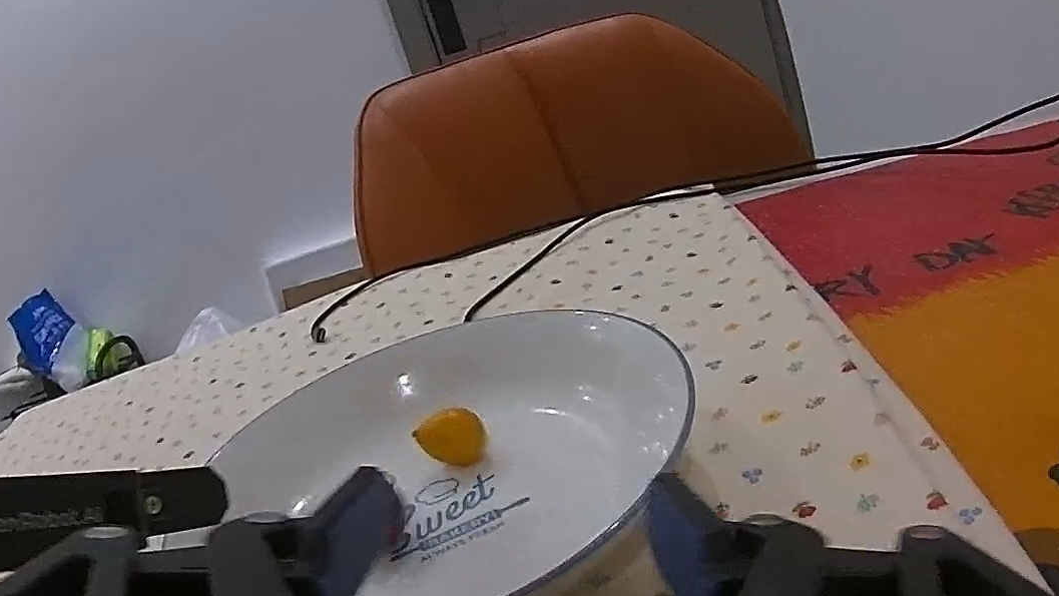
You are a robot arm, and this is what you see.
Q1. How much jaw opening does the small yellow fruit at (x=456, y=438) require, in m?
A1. 0.027 m.

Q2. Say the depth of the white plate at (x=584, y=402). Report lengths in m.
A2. 0.312 m.

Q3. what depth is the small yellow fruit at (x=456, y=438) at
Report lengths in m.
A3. 0.308 m.

